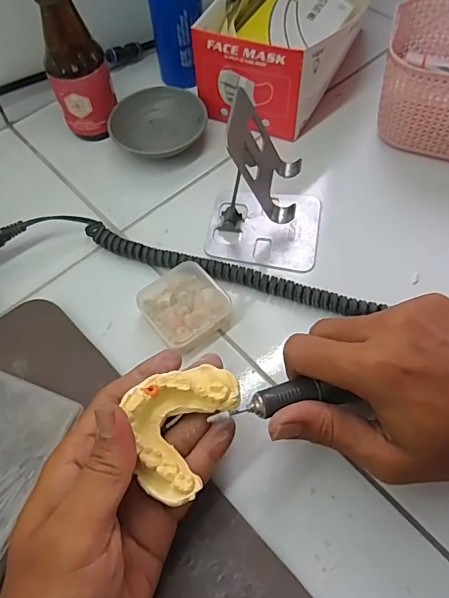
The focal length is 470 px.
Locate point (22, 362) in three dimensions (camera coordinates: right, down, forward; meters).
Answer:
(-0.147, 0.046, 0.340)

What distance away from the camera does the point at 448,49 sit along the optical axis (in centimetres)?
44.5

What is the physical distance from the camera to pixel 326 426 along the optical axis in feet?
0.848

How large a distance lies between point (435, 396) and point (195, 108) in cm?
33.6

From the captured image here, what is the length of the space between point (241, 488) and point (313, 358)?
9.8 cm

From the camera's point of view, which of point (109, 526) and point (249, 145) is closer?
point (109, 526)

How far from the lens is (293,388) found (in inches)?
10.80

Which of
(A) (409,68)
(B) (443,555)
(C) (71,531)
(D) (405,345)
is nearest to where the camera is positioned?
(C) (71,531)

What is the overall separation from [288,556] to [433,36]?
0.450m

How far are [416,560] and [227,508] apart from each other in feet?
0.364

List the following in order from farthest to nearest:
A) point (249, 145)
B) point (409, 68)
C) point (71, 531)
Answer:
point (409, 68) → point (249, 145) → point (71, 531)

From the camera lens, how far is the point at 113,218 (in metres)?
0.408

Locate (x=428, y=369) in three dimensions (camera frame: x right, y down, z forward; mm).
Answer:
(102, 36, 239)

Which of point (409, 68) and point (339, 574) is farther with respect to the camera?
point (409, 68)

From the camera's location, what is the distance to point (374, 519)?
0.282 metres

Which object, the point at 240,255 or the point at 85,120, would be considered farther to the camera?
the point at 85,120

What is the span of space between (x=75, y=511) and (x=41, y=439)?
0.102 m

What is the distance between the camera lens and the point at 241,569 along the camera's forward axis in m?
0.270

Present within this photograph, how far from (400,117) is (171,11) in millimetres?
227

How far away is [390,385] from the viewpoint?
239 mm

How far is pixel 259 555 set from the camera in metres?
0.273

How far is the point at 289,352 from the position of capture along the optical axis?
0.903 feet

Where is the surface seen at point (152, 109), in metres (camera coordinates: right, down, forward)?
(-0.069, -0.182, 0.453)
